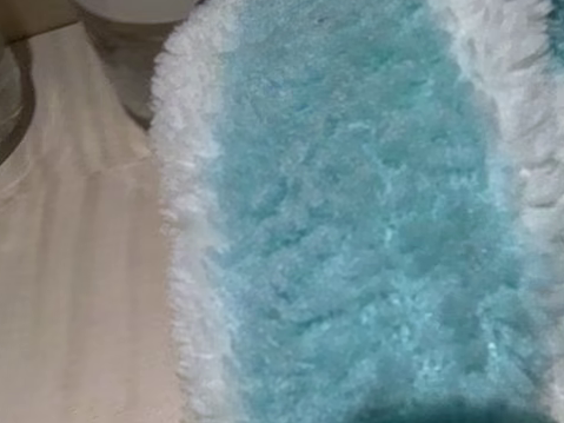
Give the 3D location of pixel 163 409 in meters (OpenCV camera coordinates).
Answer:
(-0.026, 0.042, 0.159)

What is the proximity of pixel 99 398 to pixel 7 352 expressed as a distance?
29 millimetres

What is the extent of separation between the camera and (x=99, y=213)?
7.79 inches

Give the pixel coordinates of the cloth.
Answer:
[352,196]

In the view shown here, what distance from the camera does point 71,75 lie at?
0.233 metres

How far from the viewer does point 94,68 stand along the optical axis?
0.764 feet

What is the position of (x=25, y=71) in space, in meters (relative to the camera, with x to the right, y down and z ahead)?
(-0.080, -0.043, 0.238)

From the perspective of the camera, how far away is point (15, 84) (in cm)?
21.8

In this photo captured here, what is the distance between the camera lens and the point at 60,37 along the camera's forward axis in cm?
24.3

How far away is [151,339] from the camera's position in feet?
0.561

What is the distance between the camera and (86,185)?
0.675 ft

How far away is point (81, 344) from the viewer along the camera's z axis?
0.569 ft
